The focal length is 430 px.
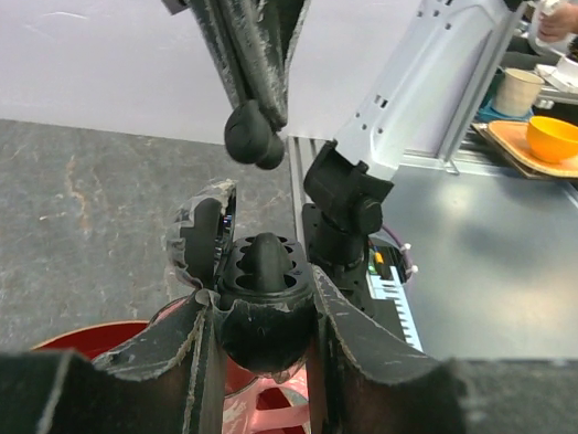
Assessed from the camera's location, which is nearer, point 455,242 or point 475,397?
point 475,397

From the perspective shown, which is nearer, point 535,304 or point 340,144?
point 340,144

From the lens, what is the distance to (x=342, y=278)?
518 mm

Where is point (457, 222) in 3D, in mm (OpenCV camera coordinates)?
(258, 9, 673)

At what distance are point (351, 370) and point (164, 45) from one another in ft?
2.304

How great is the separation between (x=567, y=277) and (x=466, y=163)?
28.8 cm

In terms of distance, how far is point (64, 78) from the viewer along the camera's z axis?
2.267 feet

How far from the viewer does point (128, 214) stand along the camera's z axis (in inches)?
22.00

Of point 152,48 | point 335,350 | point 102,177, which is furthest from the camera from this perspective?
point 152,48

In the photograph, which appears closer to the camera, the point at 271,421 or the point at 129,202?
the point at 271,421

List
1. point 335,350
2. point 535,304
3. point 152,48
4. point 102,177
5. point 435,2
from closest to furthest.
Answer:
point 335,350 → point 435,2 → point 535,304 → point 102,177 → point 152,48

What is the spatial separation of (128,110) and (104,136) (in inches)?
2.62

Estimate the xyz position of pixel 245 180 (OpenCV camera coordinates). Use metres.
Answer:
(-0.067, -0.056, 0.666)

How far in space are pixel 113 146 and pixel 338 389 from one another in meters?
0.684

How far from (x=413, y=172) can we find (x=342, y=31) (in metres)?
0.267

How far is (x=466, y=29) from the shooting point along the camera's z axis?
39.2cm

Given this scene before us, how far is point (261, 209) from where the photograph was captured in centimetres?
61.8

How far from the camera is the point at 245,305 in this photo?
3.77 inches

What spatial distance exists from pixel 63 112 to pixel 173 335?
0.760 m

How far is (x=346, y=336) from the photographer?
0.089m

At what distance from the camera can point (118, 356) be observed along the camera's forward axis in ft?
0.244

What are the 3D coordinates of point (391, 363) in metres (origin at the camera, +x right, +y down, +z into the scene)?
(0.017, 0.025, 0.072)

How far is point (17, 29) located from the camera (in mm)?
642
